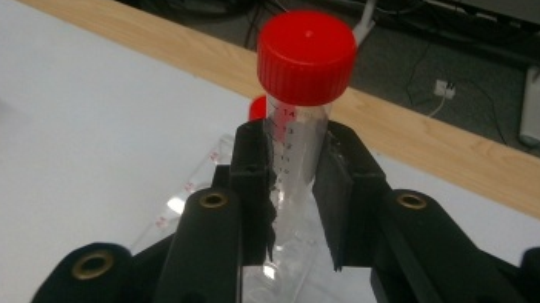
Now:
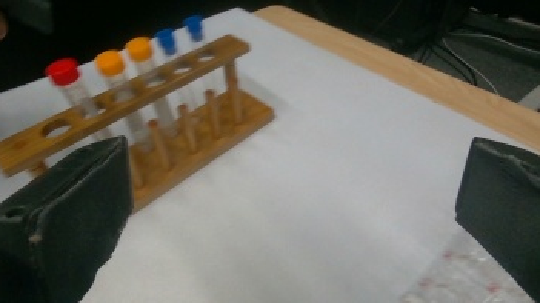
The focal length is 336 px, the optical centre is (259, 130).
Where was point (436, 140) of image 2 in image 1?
[187, 122]
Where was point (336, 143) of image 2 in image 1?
[66, 151]
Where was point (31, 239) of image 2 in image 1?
out of view
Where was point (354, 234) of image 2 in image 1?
hidden
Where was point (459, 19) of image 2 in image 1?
out of view
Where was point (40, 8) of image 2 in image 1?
out of view
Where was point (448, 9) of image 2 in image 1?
out of view
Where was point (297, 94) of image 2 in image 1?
[28, 92]
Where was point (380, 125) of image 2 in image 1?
[128, 115]
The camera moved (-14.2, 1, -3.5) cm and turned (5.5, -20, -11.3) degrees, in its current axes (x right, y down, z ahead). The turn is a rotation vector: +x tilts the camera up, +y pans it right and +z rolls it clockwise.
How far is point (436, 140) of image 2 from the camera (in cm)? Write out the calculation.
Match in image 1: (187, 122)
Lens distortion: small
Without the rotation = (187, 122) rotated by (-5.5, 20, 11.3) degrees = (305, 152)
Disparity in x = 305 - 436 = -131 px
Pixels from centre = 305 - 259 = 46 px
Depth = (focal length · move right - pixels from centre · move ahead) / disparity = (336 · (-14.2) - 46 · (-3.5)) / (-131) = (-4771.2 - (-161)) / (-131) = -4610.2 / (-131) = 35.2 cm
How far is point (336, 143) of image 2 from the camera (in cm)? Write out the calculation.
Match in image 1: (66, 151)
Lens distortion: small
Without the rotation = (66, 151) rotated by (-5.5, 20, 11.3) degrees = (196, 156)
Disparity in x = 196 - 336 = -140 px
Pixels from centre = 196 - 259 = -63 px
Depth = (focal length · move right - pixels from centre · move ahead) / disparity = (336 · (-14.2) - (-63) · (-3.5)) / (-140) = (-4771.2 - 220.5) / (-140) = -4991.7 / (-140) = 35.7 cm
